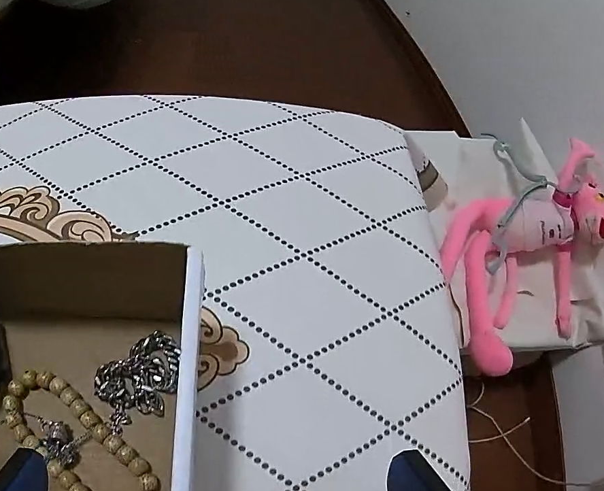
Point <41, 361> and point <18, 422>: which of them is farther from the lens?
I think point <41, 361>.
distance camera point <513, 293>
Depth: 61.7 cm.
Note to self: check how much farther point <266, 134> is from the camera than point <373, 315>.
Around 7.2 cm, I think.
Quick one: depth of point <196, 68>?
I'd say 111.8 cm.
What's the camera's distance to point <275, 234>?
Its depth is about 26.7 cm.
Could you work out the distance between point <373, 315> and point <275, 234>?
My estimate is 7.9 cm.
